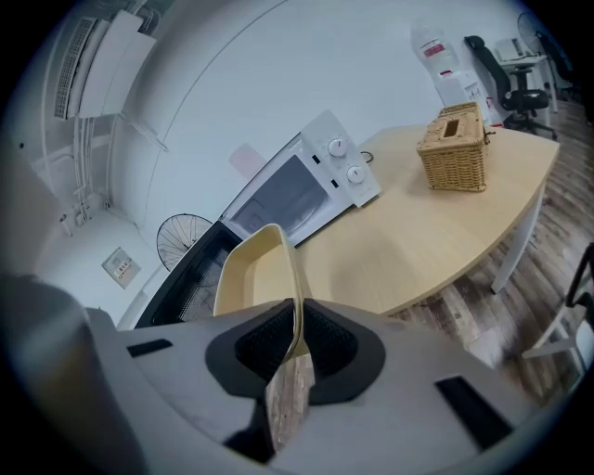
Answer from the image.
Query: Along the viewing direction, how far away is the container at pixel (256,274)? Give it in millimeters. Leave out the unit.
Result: 205
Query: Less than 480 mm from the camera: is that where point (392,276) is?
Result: yes
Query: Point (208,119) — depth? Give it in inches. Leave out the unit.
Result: 37
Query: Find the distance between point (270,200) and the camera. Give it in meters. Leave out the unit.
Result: 0.42
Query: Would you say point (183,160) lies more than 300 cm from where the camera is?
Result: no
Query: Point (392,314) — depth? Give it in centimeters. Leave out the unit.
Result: 18
